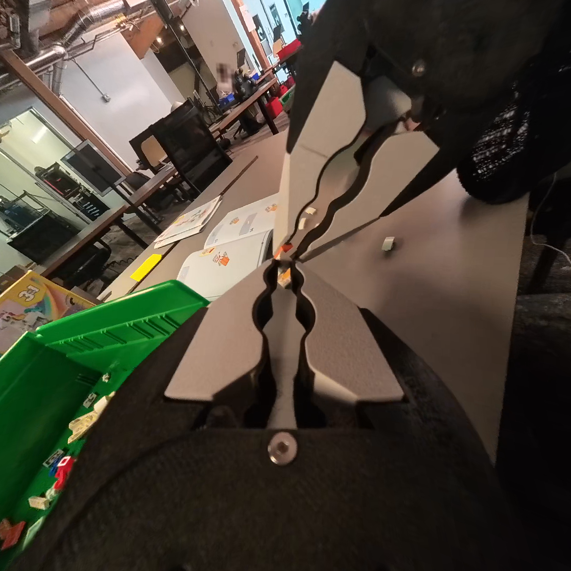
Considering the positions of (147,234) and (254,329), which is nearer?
(254,329)

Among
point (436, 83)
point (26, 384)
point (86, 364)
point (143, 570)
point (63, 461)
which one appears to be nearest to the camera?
point (143, 570)

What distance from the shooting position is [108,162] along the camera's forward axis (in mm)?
1762

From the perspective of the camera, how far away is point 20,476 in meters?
0.261

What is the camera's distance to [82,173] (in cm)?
172.9

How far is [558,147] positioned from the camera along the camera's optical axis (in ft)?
0.534

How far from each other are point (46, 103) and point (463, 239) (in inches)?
224.83

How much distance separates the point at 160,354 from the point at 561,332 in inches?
12.71

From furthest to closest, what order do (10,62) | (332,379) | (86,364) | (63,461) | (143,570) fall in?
(10,62) → (86,364) → (63,461) → (332,379) → (143,570)

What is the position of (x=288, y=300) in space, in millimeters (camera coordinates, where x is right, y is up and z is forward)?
(4, -16, 255)

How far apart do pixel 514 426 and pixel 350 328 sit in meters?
0.261

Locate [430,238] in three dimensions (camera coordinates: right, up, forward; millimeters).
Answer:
(130, 42, 215)

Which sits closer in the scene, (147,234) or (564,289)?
(564,289)

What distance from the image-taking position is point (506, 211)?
195mm

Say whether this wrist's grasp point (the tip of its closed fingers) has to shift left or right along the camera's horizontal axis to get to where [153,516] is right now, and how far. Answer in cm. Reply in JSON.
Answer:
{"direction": "left", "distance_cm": 2.3}

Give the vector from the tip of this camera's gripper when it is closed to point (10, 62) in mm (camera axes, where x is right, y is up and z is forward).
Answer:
(-3702, 2985, 3077)

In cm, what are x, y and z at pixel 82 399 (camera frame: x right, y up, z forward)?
(-27.0, -15.2, 31.8)

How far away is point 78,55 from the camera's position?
4.576 meters

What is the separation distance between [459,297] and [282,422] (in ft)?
0.512

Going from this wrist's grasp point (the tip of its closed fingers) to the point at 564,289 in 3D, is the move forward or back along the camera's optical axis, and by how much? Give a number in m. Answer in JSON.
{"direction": "forward", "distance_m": 0.618}

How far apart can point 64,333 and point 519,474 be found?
18.96 inches

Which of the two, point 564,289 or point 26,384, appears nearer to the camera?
point 26,384

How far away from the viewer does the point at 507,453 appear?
226 millimetres

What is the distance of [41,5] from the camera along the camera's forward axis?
290.7 cm

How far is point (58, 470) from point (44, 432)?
72 millimetres

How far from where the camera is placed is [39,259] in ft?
8.034

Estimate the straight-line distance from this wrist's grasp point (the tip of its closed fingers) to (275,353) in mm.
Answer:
103
